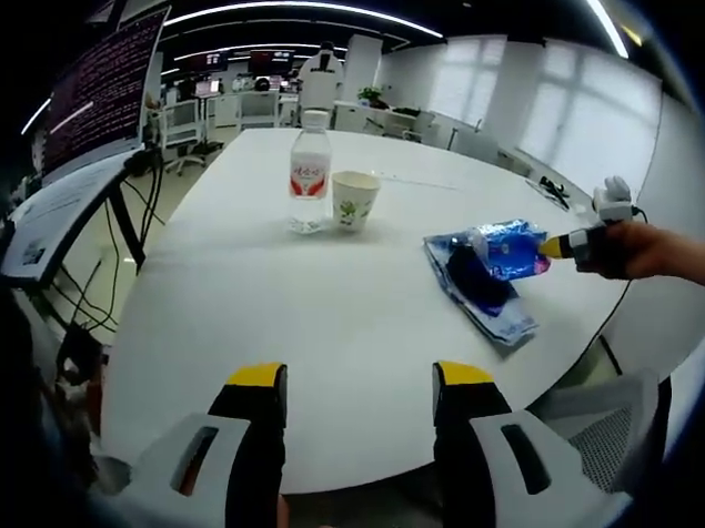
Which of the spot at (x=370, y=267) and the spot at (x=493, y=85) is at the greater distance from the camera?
The farther one is the spot at (x=493, y=85).
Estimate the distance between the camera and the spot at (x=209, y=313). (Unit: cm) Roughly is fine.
I'd estimate 22 cm.
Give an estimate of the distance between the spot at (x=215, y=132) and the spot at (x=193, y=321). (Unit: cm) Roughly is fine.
~491 cm
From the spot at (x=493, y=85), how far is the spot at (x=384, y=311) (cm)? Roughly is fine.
About 371 cm, straight-line.
